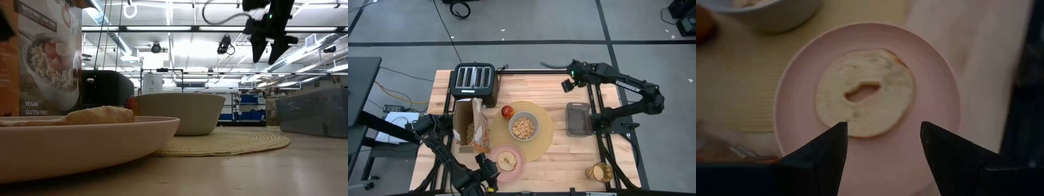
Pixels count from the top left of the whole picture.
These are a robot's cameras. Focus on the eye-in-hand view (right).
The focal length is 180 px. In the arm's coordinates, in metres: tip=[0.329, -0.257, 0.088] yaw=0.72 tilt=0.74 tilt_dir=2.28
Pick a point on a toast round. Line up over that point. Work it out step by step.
Toast round: at (865, 93)
Spot straight below the gripper: (880, 148)
Offset right in the image ≈ -0.016 m
Offset up in the image ≈ 0.058 m
Image right, in the arm's axes = (cos(yaw), sin(yaw)) = (cos(0.72), sin(0.72)) = (0.752, 0.659)
Image up, in the arm's axes = (-sin(yaw), cos(yaw)) = (-0.659, 0.752)
Move = offset right × image right + offset up × image up = -0.016 × (0.752, 0.659) + 0.058 × (-0.659, 0.752) = (-0.050, 0.033) m
New position = tip + move = (0.329, -0.257) + (-0.050, 0.033) = (0.279, -0.224) m
Distance to move = √((-0.050)² + 0.033²) = 0.060 m
Already lined up (within 0.02 m)? 0.060 ≥ 0.02, so no
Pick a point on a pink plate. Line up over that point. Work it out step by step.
Pink plate: at (804, 76)
Spot straight below the gripper: (880, 148)
Offset right in the image ≈ -0.089 m
Offset up in the image ≈ 0.082 m
Image right, in the arm's axes = (cos(yaw), sin(yaw)) = (cos(0.72), sin(0.72)) = (0.752, 0.659)
Image up, in the arm's axes = (-sin(yaw), cos(yaw)) = (-0.659, 0.752)
Move = offset right × image right + offset up × image up = -0.089 × (0.752, 0.659) + 0.082 × (-0.659, 0.752) = (-0.121, 0.003) m
New position = tip + move = (0.329, -0.257) + (-0.121, 0.003) = (0.208, -0.254) m
Distance to move = √((-0.121)² + 0.003²) = 0.121 m
Already lined up (within 0.02 m)? 0.121 ≥ 0.02, so no
